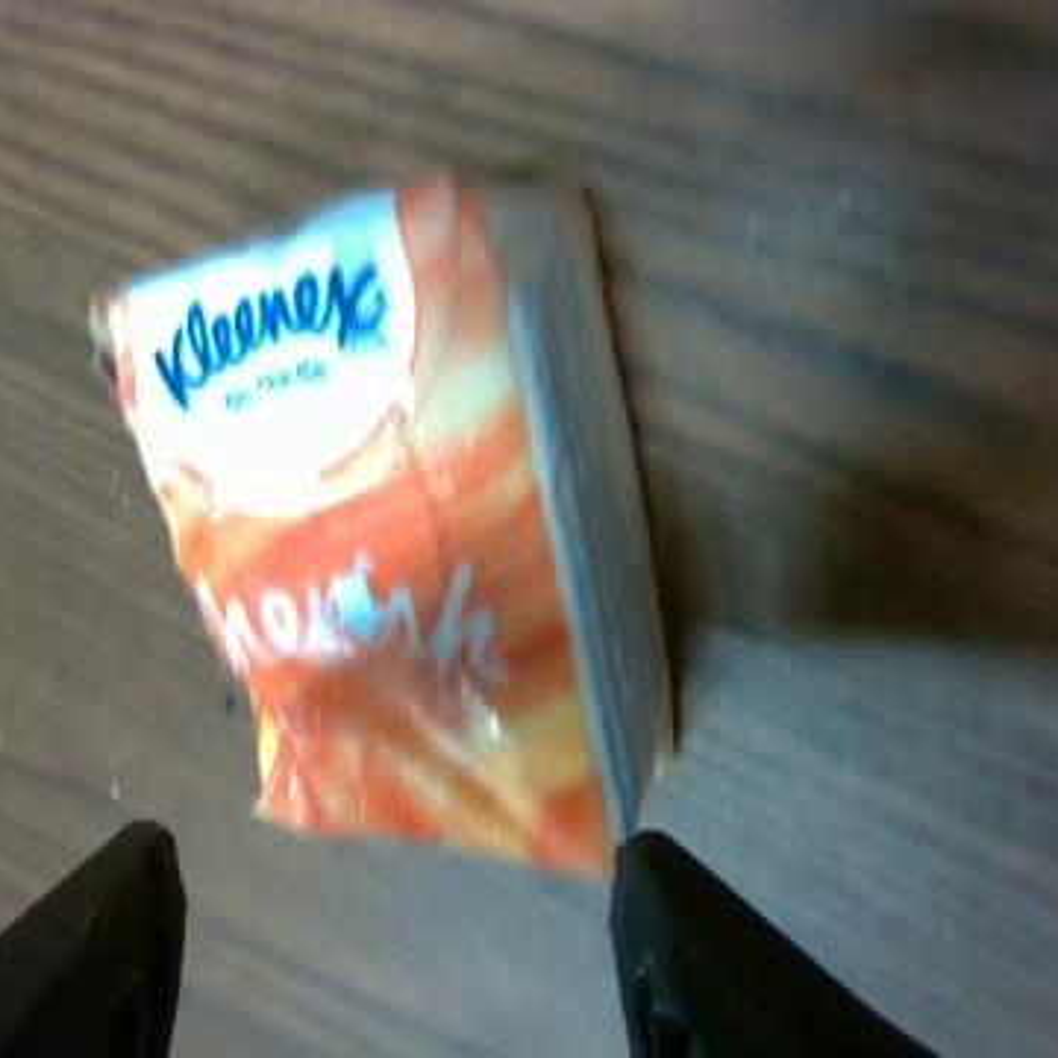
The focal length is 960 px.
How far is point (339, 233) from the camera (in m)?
0.09
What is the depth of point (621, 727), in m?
0.10
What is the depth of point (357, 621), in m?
0.10
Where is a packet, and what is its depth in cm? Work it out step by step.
Location: (360, 368)
Endpoints: (326, 209), (449, 841)
Size in the image = √((449 - 326)² + (841 - 209)²) = 644 px
Actual size ≈ 6.6 cm
Depth = focal length × actual size / size in the image = 960 × 6.6 / 644 = 9.8 cm
